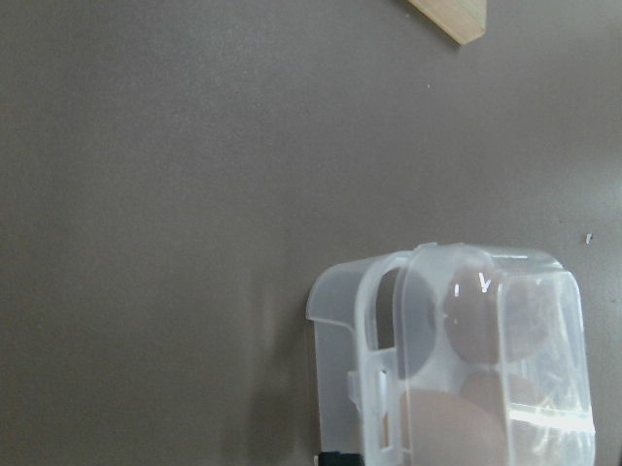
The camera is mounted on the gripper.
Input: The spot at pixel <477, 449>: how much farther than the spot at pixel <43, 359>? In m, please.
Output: Around 0.034 meters
